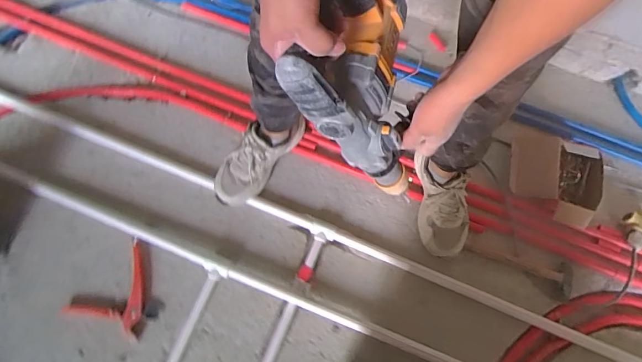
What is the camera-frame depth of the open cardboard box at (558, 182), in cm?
98.9
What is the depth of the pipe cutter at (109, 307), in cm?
84.3
